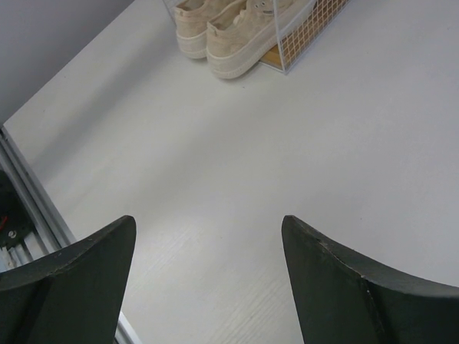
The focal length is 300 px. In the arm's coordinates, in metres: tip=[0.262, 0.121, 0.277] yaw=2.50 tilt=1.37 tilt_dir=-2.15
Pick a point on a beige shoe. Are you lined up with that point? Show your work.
Beige shoe: pixel (242, 34)
Spot straight below the gripper: (273, 294)
Error right in the picture ≈ -0.007 m
Error up in the picture ≈ 0.394 m
Picture right, in the arm's axes = (cos(yaw), sin(yaw)) = (cos(2.50), sin(2.50)) = (-0.801, 0.598)
Picture up, in the arm's axes = (-sin(yaw), cos(yaw)) = (-0.598, -0.801)
Move = error right × picture right + error up × picture up = -0.007 × (-0.801, 0.598) + 0.394 × (-0.598, -0.801) = (-0.230, -0.320) m
New position = tip + move = (0.262, 0.121) + (-0.230, -0.320) = (0.032, -0.199) m
Distance to move = √((-0.230)² + (-0.320)²) = 0.394 m
Lined up (within 0.02 m)? 0.394 ≥ 0.02, so no
